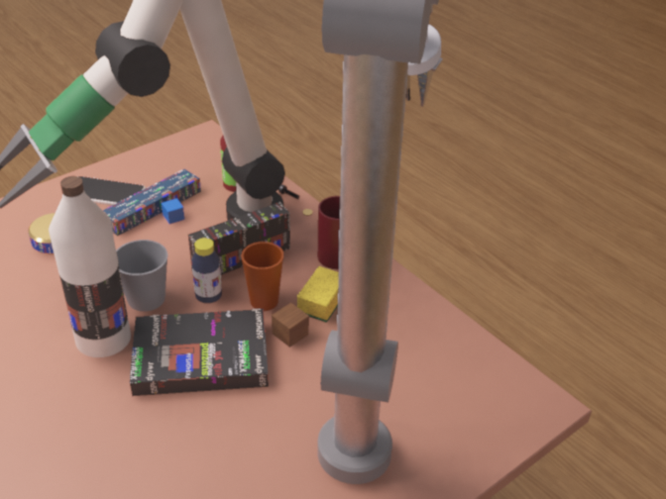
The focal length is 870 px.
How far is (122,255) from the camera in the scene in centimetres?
146.0

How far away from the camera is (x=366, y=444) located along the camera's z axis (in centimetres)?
119.5

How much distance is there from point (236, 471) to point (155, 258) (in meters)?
0.426

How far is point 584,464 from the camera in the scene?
7.373 ft

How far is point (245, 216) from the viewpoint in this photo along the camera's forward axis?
1.540 metres

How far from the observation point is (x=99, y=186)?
5.672 ft

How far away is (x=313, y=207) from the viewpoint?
5.599 ft

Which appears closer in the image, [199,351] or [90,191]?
[199,351]

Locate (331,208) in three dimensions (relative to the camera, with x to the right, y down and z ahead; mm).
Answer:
(-3, -74, 1559)

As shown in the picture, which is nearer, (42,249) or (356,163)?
(356,163)

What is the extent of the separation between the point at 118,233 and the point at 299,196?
13.97 inches

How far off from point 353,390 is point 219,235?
493mm

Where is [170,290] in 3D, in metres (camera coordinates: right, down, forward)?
(-0.281, 0.071, 1.513)

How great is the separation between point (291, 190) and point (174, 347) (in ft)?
1.628

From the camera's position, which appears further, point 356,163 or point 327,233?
point 327,233

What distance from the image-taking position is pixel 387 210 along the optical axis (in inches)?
36.32

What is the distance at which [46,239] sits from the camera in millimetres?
1558
